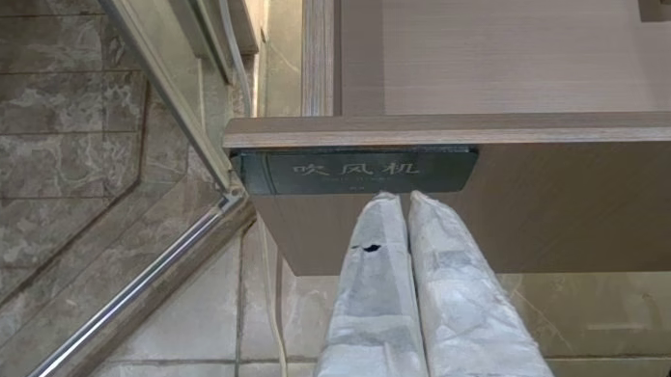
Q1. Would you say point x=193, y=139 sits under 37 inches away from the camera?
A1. Yes.

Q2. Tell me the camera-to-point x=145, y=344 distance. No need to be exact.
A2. 20 inches.

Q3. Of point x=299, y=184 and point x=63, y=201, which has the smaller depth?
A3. Point x=299, y=184.

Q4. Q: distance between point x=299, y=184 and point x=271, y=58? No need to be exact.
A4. 16 inches.

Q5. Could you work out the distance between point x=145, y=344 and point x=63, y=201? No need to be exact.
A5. 6 inches.

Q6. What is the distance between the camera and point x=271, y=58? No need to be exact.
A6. 24 inches.

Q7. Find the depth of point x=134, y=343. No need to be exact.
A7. 20 inches.

